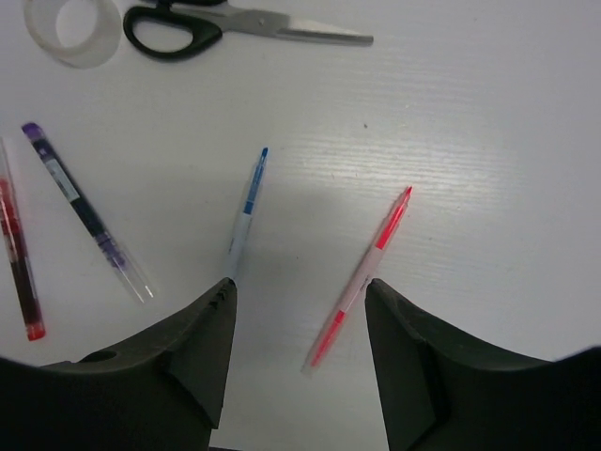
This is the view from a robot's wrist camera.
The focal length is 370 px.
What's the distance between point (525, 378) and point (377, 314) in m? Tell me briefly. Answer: approx 0.078m
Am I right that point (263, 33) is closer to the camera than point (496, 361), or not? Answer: No
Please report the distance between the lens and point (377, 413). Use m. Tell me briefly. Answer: 0.258m or so.
